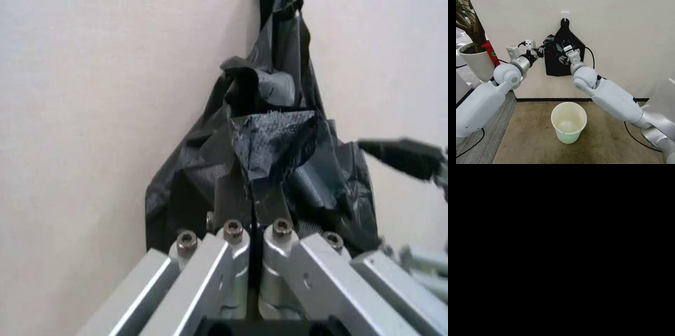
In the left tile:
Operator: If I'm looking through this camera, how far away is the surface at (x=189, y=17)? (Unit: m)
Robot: 0.223 m
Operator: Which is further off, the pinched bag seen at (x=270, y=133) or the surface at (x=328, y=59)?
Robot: the surface at (x=328, y=59)
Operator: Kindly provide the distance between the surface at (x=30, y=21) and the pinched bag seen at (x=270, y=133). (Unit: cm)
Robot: 19.4 cm
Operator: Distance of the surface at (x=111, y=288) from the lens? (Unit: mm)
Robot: 263 mm
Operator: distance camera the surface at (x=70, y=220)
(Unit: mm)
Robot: 224 mm
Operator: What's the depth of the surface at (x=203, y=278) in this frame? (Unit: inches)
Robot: 2.7 in
